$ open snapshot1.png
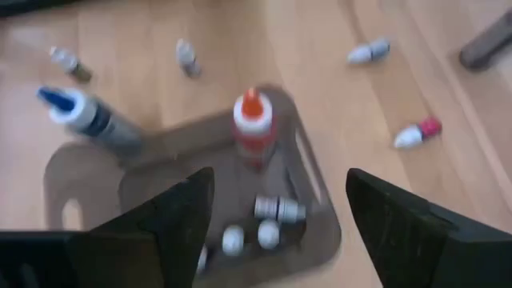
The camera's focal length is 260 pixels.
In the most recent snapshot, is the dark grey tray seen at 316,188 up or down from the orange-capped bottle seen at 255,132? down
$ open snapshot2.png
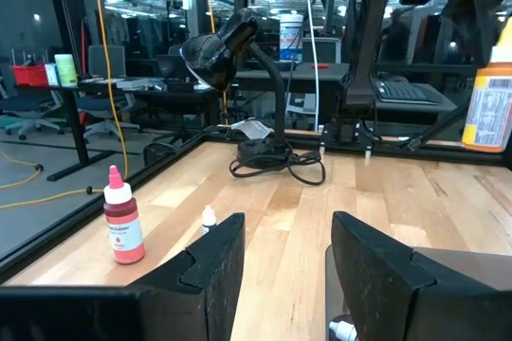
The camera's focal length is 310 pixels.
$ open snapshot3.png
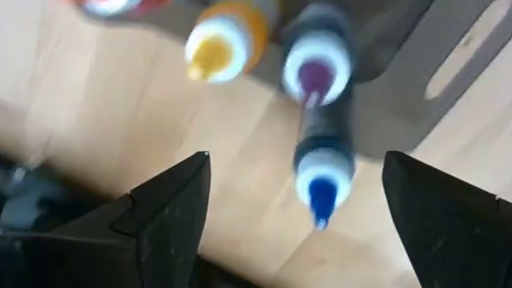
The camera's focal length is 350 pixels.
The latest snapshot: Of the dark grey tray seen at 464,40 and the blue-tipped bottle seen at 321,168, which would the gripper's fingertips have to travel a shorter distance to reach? the blue-tipped bottle
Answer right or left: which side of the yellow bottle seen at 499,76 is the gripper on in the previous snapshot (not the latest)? left
